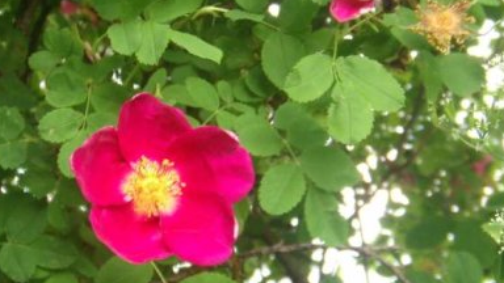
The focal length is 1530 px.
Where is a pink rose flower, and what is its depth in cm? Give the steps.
Pixel: (163, 185)
Edges: (85, 142), (235, 224)
Size in the image = √((235 - 85)² + (224 - 142)²) = 171 px
Actual size ≈ 5.5 cm
Depth = focal length × actual size / size in the image = 1530 × 5.5 / 171 = 49.2 cm
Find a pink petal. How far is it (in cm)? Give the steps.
Pixel: (213, 163)
Edges: (176, 140), (252, 186)
Size in the image = √((252 - 176)² + (186 - 140)²) = 89 px
Actual size ≈ 2.9 cm
Depth = focal length × actual size / size in the image = 1530 × 2.9 / 89 = 49.9 cm
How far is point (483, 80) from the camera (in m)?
0.498
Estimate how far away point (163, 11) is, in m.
0.478
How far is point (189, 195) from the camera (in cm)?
49.4
